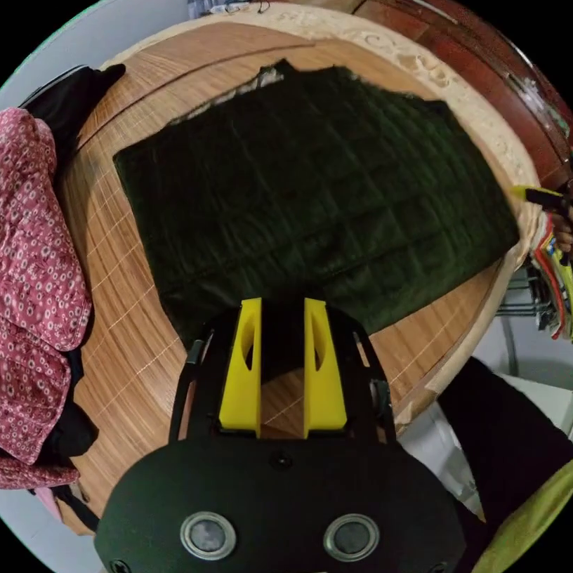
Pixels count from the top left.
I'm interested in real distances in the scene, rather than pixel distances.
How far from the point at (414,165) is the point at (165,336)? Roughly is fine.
421 mm
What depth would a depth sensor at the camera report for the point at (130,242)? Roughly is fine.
225 mm
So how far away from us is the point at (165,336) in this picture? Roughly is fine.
213 mm
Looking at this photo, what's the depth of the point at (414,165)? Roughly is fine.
231 mm
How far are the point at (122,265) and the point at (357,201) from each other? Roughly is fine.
320 mm
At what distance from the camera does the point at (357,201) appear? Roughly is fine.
216 mm
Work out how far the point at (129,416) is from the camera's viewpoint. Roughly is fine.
190 mm
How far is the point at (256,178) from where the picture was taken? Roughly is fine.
209 mm
